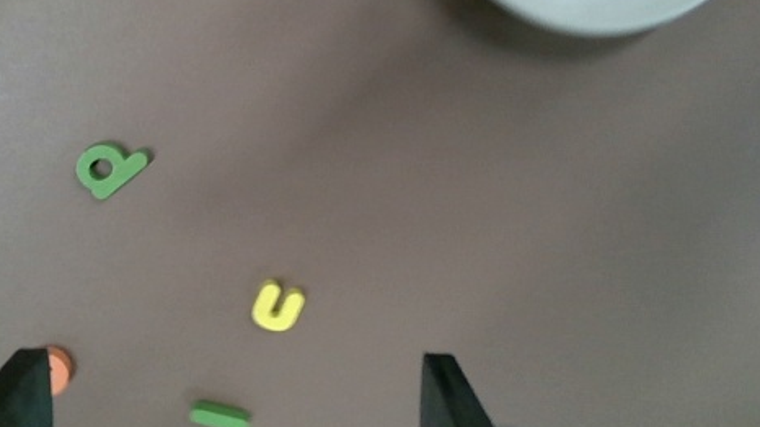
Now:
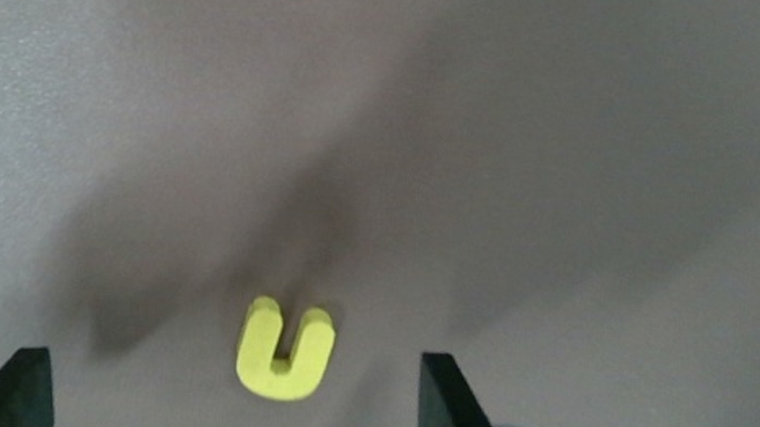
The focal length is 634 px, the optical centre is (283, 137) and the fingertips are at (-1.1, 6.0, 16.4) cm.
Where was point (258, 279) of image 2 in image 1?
[269, 270]
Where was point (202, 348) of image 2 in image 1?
[236, 301]
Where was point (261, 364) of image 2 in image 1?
[265, 311]
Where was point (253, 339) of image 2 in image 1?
[263, 299]
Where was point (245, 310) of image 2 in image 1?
[261, 284]
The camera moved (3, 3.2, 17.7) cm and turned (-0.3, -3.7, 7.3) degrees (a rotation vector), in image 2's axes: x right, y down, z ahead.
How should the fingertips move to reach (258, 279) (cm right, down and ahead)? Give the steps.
Match in image 1: (269, 270)
Lens distortion: small
Corrected for the turn = (269, 270) rotated by (0.3, 3.7, -7.3) degrees = (327, 265)
Disparity in x = 327 - 258 = 69 px
Pixels from centre = 327 - 283 = 44 px
Depth = (focal length * move right - pixels from centre * move ahead) / disparity = (634 * 3 - 44 * 17.7) / 69 = (1902 - 778.8) / 69 = 1123.2 / 69 = 16.3 cm
Right of the camera = (x - centre x) * depth / focal length = (258 - 283) * 16.3 / 634 = -0.6 cm
Down from the camera = (y - centre y) * depth / focal length = (279 - 137) * 16.3 / 634 = 3.7 cm
From the fingertips = (right, down, depth) - fingertips = (-0.6, 3.7, 16.3) - (-1.1, 6.0, 16.4) = (0.5, -2.3, -0.1) cm
If I closed now, would that point be between the fingertips? no
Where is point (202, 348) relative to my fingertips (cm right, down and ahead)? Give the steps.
Match in image 1: (236, 301)
Lens distortion: small
Corrected for the turn = (236, 301) rotated by (0.3, 3.7, -7.3) degrees = (298, 299)
Disparity in x = 298 - 202 = 96 px
Pixels from centre = 298 - 283 = 15 px
Depth = (focal length * move right - pixels from centre * move ahead) / disparity = (634 * 3 - 15 * 17.7) / 96 = (1902 - 265.5) / 96 = 1636.5 / 96 = 17.0 cm
Right of the camera = (x - centre x) * depth / focal length = (202 - 283) * 17.0 / 634 = -2.2 cm
Down from the camera = (y - centre y) * depth / focal length = (348 - 137) * 17.0 / 634 = 5.7 cm
From the fingertips = (right, down, depth) - fingertips = (-2.2, 5.7, 17.0) - (-1.1, 6.0, 16.4) = (-1.1, -0.3, 0.6) cm
If I closed now, would that point be between the fingertips? maybe
